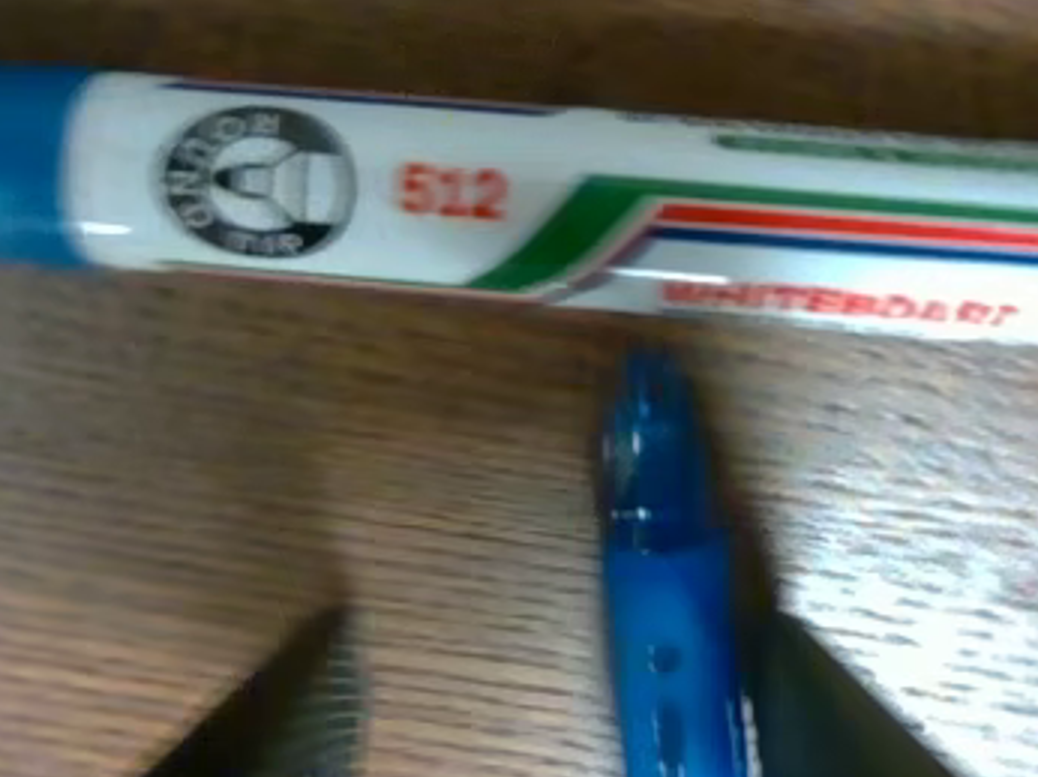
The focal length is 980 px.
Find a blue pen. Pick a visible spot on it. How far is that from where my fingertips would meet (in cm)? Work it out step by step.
Where the fingertips would meet: pixel (556, 655), depth ≈ 9.5 cm
Blue pen: pixel (664, 544), depth ≈ 8.5 cm
Forward = object depth − fingertip depth = 8.5 − 9.5 = -1.0 cm
Right of the fingertips ≈ 1.0 cm
Down from the fingertips ≈ -1.3 cm
Distance = √(forward² + right² + down²) = √((-1.0)² + 1.0² + (-1.3)²) = 1.9 cm
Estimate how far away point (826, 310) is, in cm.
7.2
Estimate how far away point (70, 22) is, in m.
0.079
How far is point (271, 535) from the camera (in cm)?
9.4
